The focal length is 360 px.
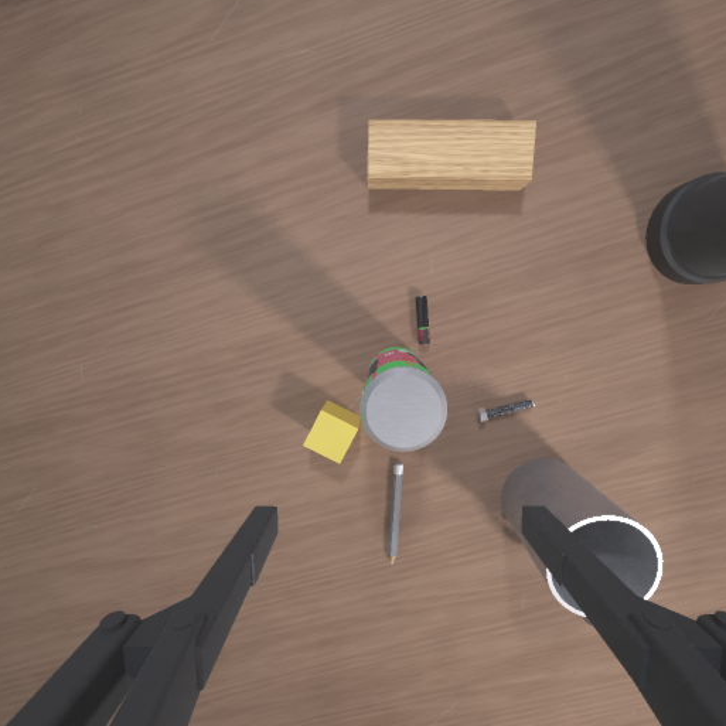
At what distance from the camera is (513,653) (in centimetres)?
38.2

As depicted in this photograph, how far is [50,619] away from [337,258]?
1.651ft

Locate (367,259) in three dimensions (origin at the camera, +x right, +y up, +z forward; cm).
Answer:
(0.4, 9.6, 33.4)

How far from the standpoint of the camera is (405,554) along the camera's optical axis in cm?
37.3

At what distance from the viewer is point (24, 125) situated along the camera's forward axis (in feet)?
1.097

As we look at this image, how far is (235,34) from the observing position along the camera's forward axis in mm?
314

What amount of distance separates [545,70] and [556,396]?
28.5 centimetres

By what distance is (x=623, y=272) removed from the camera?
0.323 meters

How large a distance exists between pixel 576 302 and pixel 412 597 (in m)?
0.339

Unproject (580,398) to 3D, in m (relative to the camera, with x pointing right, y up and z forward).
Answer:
(0.207, -0.033, 0.341)

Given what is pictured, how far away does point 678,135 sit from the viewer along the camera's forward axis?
30.6cm

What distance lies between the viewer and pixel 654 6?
294mm

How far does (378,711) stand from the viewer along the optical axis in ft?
1.316

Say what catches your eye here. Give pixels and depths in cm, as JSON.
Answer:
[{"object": "can", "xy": [402, 402], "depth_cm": 21.4}, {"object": "mug", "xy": [576, 510], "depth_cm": 26.4}, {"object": "battery", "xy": [422, 319], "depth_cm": 32.9}, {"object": "bolt", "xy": [503, 409], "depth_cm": 33.8}, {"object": "block", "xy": [333, 432], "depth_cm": 32.1}, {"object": "pencil", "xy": [395, 510], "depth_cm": 35.8}]

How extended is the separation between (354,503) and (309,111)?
1.211ft

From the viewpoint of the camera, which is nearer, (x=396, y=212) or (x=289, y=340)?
(x=396, y=212)

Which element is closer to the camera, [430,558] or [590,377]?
[590,377]

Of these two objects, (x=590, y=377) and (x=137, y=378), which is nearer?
(x=590, y=377)
